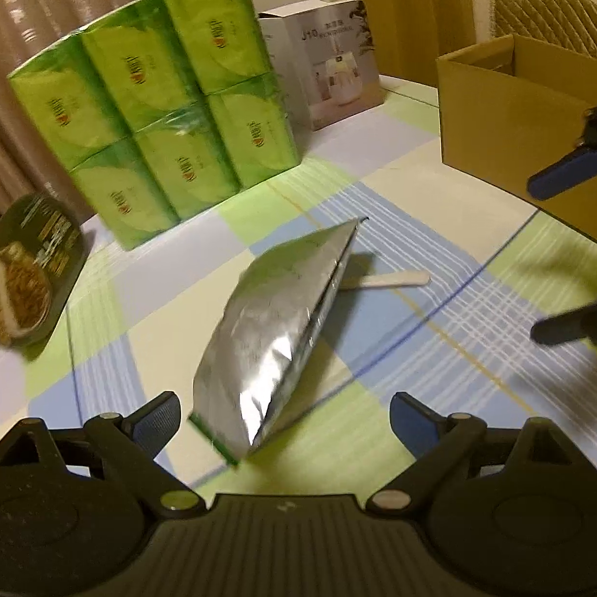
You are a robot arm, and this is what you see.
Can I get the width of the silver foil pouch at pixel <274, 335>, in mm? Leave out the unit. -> 64
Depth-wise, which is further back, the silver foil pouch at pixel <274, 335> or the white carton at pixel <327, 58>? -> white carton
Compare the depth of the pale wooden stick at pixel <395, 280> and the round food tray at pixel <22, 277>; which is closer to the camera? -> pale wooden stick
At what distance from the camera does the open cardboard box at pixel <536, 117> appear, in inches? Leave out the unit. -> 8.8
